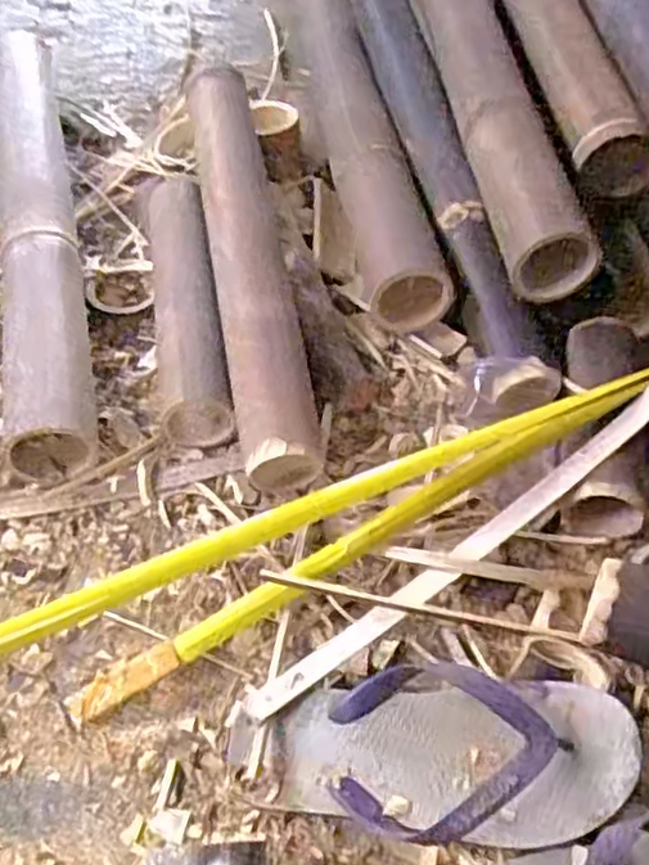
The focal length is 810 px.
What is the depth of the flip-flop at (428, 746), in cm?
52.4
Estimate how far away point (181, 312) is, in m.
0.736
